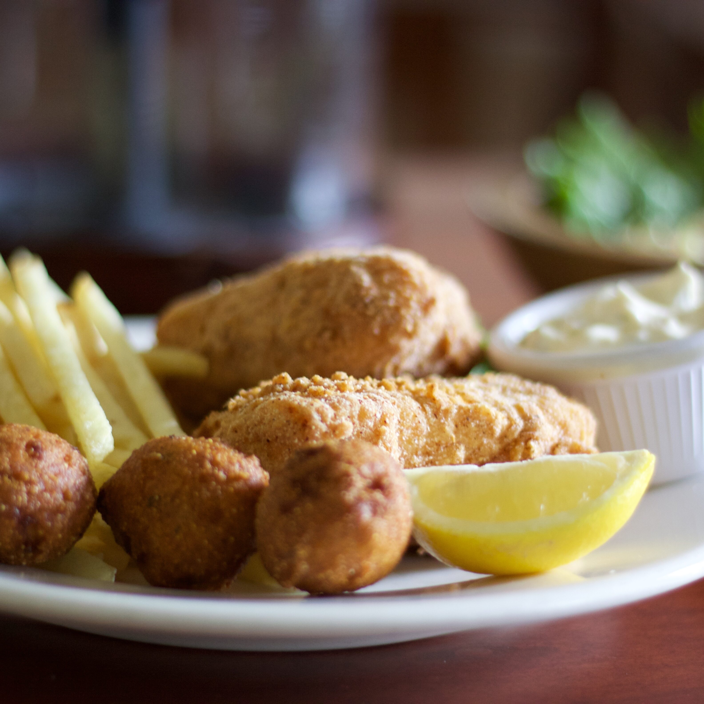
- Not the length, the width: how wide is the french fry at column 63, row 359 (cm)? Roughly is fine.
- 1 centimeter.
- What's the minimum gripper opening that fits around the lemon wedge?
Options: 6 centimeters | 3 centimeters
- 3 centimeters
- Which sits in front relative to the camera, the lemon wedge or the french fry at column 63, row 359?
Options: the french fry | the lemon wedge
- the lemon wedge
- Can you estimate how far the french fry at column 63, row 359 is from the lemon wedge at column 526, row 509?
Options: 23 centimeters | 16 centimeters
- 16 centimeters
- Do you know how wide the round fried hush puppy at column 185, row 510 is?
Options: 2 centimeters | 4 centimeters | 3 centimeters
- 4 centimeters
